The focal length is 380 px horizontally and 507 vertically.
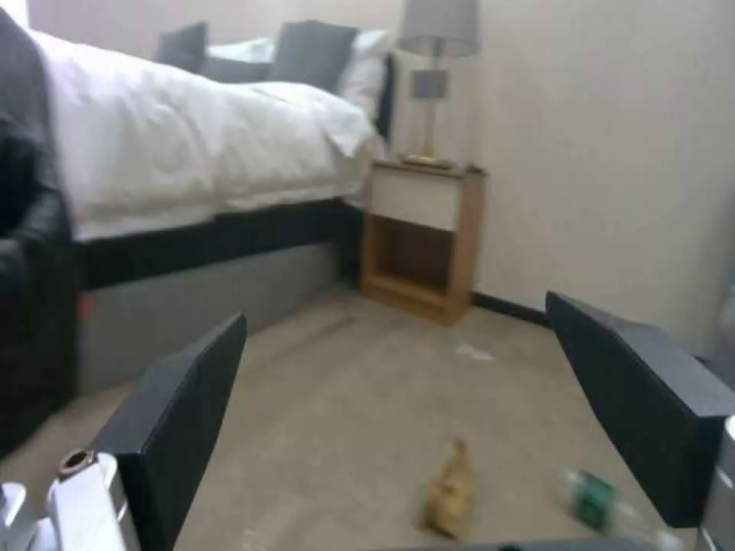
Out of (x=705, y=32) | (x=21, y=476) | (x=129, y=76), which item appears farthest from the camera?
(x=705, y=32)

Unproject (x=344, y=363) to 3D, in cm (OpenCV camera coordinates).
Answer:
(-6.7, 20.0, 109.4)

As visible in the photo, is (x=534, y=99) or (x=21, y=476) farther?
(x=534, y=99)

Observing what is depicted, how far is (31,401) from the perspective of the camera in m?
0.339

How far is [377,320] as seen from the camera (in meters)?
1.420

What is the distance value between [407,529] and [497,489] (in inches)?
8.39

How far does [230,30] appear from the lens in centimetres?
228.7

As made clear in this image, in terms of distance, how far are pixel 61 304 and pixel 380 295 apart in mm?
1294

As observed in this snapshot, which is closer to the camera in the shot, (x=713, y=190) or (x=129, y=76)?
(x=129, y=76)

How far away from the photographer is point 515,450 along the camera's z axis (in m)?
0.837

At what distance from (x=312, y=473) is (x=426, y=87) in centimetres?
140.7

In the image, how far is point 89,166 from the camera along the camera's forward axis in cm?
67.7

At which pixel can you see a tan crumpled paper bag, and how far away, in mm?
[451, 494], 643 mm

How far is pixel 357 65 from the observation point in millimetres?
1661

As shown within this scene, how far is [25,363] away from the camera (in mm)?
325

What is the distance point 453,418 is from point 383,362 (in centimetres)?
27.8

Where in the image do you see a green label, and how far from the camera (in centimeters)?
(596, 498), 65.8 centimeters

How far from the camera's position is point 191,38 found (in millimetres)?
1938

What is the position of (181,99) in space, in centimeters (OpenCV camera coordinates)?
(-42.5, -29.6, 85.8)
